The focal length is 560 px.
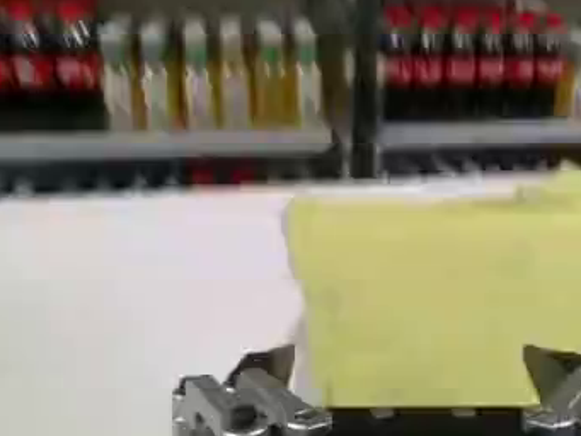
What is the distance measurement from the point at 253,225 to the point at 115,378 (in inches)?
8.11

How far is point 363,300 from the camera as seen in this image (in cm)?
39.9

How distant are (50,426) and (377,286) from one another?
0.220 metres

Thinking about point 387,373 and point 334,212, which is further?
point 334,212

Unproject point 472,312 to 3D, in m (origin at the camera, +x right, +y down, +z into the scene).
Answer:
(0.127, 0.066, 0.377)

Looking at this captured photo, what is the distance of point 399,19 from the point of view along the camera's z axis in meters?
1.026

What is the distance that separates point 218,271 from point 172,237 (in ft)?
0.246

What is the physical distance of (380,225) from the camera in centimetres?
50.5

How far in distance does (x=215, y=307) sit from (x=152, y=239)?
0.123m

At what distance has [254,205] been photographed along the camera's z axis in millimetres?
551

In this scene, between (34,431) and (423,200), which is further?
(423,200)

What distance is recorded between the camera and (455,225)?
0.501m

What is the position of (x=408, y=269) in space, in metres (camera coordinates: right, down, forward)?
(0.093, 0.041, 0.432)

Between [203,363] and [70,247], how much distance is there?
19.5 centimetres

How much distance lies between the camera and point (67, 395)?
0.326 metres

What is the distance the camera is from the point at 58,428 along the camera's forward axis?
0.304m

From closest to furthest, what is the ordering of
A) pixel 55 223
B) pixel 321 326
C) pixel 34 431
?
1. pixel 34 431
2. pixel 321 326
3. pixel 55 223

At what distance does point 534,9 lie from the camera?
3.663 ft

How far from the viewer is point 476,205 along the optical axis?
53.9 cm

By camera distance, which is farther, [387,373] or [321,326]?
[321,326]

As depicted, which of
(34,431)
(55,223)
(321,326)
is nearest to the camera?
(34,431)

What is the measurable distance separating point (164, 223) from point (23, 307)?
14.2cm

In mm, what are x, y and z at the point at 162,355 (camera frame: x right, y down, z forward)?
(-75, 82, 352)
